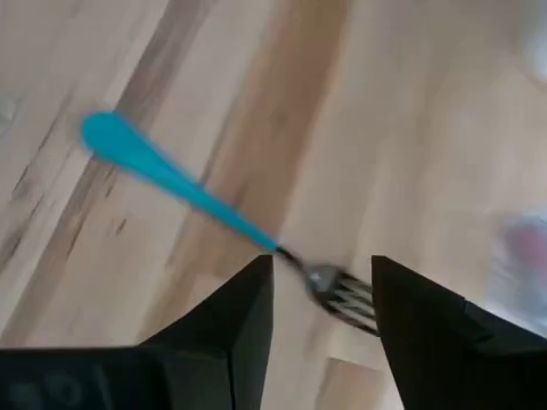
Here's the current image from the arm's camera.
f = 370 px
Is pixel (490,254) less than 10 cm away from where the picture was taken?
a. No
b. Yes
a
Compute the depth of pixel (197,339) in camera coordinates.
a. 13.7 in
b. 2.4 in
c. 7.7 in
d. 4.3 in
b
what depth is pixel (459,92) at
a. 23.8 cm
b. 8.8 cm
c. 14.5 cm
a
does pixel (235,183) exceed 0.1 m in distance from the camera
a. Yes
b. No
a
